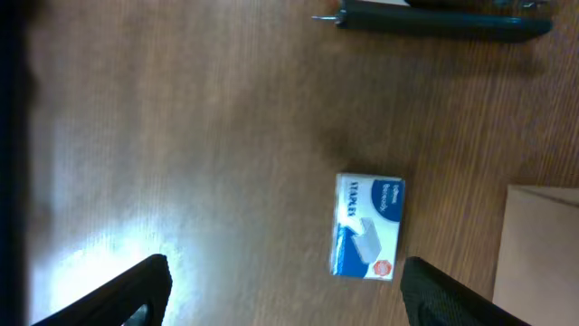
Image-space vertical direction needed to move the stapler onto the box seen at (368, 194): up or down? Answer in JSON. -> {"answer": "down"}
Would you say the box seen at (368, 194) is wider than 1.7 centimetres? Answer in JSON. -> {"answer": true}
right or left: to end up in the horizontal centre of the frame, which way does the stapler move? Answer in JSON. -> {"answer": "left"}
